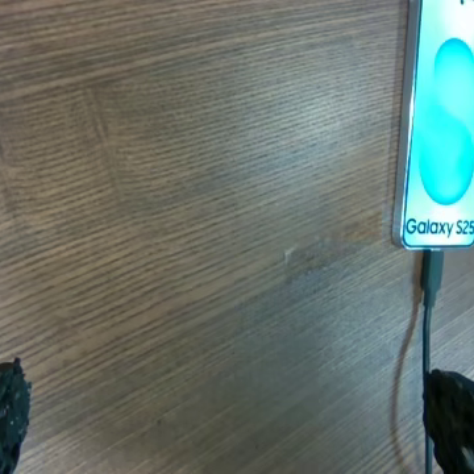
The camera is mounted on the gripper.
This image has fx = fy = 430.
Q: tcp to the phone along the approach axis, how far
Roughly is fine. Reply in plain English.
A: Approximately 19 cm.
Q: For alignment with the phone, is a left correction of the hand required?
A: no
